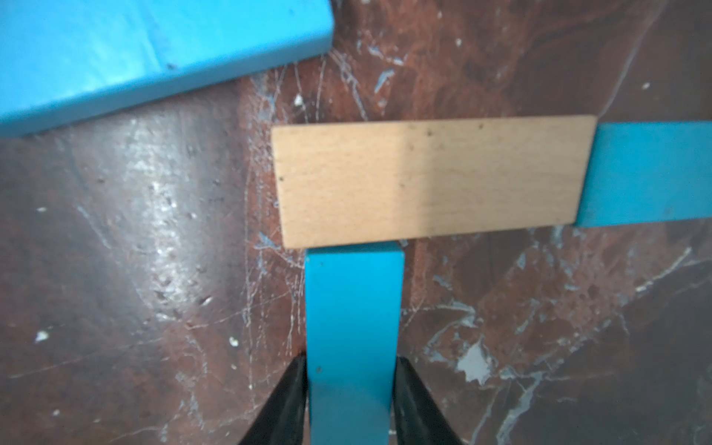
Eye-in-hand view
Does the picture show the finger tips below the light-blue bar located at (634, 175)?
Yes.
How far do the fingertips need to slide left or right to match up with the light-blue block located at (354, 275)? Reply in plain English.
I need to move sideways to line up with the light-blue block located at (354, 275), and the move is 0.1 centimetres right.
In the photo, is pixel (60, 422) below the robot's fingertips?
Yes.
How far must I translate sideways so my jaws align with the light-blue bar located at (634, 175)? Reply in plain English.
Centering the tool tip on the light-blue bar located at (634, 175) calls for a sideways translation of 8.6 centimetres right.
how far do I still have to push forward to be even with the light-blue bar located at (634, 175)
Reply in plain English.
The approach depth from the fingertips to the light-blue bar located at (634, 175) is about 1.2 centimetres.
